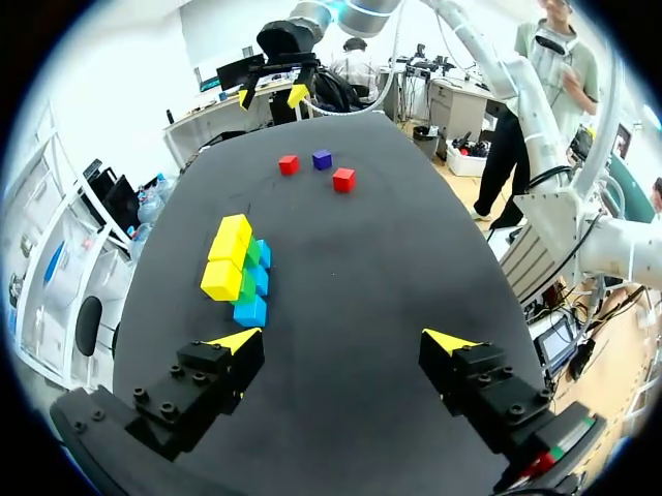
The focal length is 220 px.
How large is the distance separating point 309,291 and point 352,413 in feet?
0.506

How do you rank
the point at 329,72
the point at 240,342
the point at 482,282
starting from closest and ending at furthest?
the point at 240,342 < the point at 482,282 < the point at 329,72

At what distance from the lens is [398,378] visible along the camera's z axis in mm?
194

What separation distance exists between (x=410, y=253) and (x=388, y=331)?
0.113 metres

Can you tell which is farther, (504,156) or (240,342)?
(504,156)

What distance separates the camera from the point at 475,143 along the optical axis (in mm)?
1540

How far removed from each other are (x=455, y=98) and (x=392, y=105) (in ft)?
3.697

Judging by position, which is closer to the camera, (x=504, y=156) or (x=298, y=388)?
(x=298, y=388)

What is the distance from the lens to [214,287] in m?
0.182

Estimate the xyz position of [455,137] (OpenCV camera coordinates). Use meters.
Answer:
(1.031, -1.036, 1.568)

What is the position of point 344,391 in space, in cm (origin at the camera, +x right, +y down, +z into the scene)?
(0.4, 14.2, 19.2)

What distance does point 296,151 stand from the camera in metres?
0.502

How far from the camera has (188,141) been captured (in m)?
2.357

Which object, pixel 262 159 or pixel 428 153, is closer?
pixel 262 159

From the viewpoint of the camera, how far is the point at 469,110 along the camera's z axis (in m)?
1.349

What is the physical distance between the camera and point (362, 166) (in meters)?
0.428

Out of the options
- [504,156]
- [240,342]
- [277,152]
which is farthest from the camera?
[504,156]

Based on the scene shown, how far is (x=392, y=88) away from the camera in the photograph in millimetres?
2031

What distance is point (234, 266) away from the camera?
203 mm

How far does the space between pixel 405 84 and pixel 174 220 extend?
2604 mm

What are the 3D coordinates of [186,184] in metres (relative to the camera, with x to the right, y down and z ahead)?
(-0.447, -0.199, 0.494)

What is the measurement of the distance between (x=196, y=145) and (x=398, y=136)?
342.1 centimetres

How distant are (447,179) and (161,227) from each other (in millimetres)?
1857
